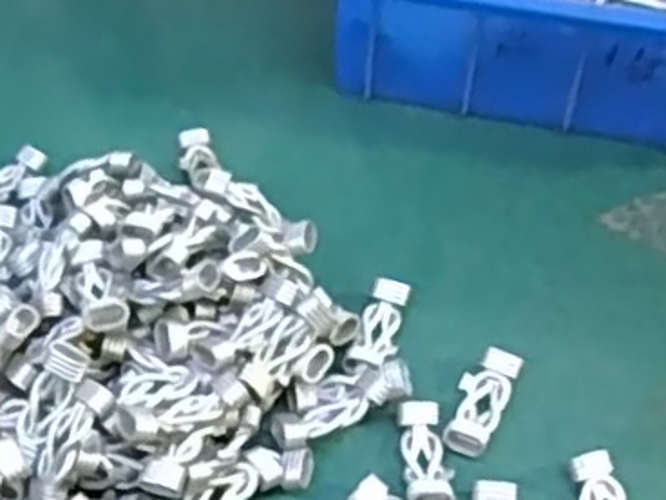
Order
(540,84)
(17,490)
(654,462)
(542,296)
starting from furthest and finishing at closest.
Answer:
(540,84) → (542,296) → (654,462) → (17,490)

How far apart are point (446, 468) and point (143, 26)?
30.1 centimetres

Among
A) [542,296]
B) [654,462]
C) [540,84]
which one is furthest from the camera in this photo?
[540,84]

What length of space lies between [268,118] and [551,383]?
19.0 centimetres

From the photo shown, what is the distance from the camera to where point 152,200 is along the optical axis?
0.42 meters

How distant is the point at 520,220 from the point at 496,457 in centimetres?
12.5

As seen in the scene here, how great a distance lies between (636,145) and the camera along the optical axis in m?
0.50

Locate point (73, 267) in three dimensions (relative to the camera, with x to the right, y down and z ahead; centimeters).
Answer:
(-9.4, 0.6, 37.9)

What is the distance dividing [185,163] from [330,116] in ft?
0.26

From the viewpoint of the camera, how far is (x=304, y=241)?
0.40 metres

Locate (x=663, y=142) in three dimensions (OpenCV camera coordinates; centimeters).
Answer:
(15.0, -4.9, 49.4)

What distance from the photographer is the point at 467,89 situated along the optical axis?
1.637 feet

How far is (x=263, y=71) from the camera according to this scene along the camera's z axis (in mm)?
532

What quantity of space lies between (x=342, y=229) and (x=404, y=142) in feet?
0.23

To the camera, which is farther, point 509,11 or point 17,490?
point 509,11

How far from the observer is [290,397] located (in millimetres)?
385

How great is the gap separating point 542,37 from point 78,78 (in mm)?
224

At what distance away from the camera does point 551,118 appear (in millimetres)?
497

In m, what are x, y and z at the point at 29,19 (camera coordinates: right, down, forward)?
(-0.160, -0.122, 0.554)

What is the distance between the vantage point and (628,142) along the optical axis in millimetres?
502

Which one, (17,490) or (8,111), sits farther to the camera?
(8,111)

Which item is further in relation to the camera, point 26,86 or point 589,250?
point 26,86

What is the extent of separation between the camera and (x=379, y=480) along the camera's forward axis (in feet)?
1.18
